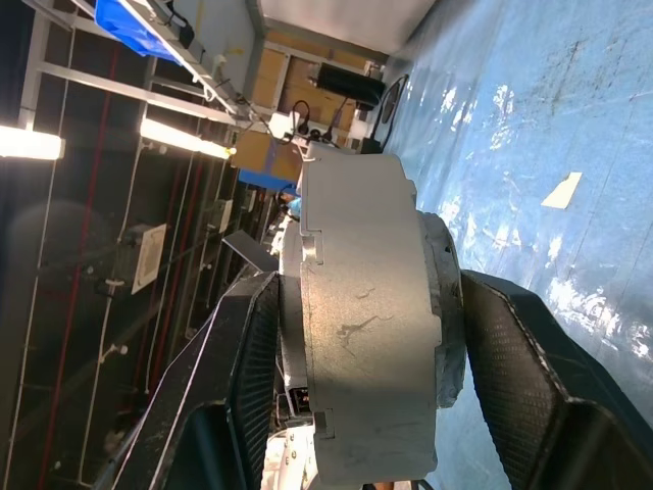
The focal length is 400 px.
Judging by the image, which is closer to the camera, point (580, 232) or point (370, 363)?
point (370, 363)

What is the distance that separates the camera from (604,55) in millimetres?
258

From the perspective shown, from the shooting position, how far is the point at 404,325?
8.1 cm

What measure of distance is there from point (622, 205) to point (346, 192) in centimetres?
18.9

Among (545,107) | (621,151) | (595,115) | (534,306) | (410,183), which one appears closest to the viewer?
(534,306)

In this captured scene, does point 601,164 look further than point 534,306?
Yes

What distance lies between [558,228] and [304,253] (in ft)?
0.744

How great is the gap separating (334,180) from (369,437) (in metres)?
0.059

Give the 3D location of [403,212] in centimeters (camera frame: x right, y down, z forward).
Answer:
(1.9, -0.8, 9.2)

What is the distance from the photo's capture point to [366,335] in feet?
0.266

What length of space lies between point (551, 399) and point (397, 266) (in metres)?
0.036

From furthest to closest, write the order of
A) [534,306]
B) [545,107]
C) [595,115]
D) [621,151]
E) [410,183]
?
[545,107] → [595,115] → [621,151] → [410,183] → [534,306]

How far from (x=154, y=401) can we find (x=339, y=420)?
0.038 metres

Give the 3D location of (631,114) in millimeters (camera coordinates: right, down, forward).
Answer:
(172, -74, 221)

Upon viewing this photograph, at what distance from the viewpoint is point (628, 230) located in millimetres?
201

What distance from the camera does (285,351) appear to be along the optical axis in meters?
0.093

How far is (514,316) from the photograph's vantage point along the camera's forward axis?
0.236 feet

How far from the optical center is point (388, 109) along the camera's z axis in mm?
1023

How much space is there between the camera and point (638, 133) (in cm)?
21.3

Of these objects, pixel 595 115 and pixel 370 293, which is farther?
pixel 595 115

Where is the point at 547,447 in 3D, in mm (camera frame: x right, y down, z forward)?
(36, 31, 63)

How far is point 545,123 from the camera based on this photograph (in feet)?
0.995

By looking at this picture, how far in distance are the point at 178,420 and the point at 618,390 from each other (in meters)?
0.066
